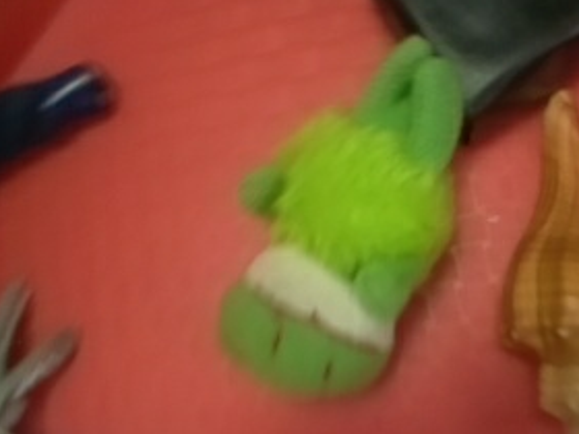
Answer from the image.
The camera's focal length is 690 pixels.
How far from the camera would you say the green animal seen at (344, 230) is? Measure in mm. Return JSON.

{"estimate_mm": 134}

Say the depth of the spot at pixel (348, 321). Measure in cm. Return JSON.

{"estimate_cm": 13.1}

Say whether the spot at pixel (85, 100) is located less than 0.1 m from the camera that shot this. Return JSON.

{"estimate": false}

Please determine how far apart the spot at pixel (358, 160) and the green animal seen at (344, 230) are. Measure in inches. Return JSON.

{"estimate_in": 0.6}

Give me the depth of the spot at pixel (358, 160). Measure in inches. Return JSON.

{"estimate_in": 5.4}

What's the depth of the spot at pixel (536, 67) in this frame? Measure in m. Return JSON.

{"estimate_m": 0.143}

